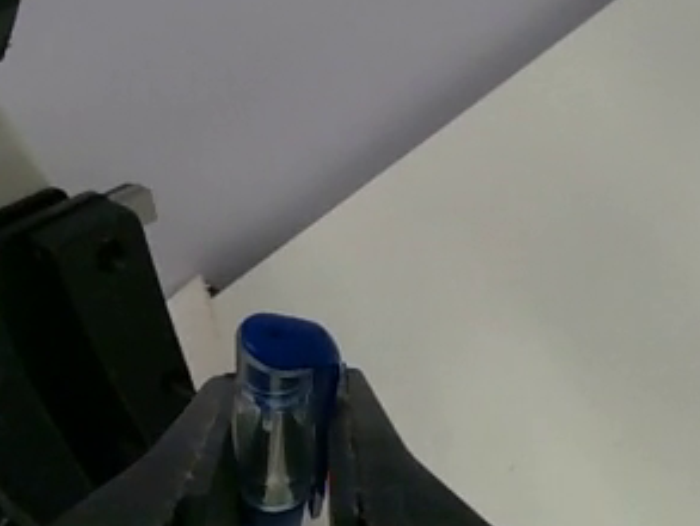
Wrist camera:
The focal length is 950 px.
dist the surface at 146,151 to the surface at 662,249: 34.2 cm.
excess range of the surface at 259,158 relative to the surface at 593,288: 15.6 cm.
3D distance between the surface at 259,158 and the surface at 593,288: 26.5 cm.
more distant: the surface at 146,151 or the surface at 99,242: The surface at 146,151.
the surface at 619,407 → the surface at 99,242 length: 32.7 cm.
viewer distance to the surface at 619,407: 46.6 cm.
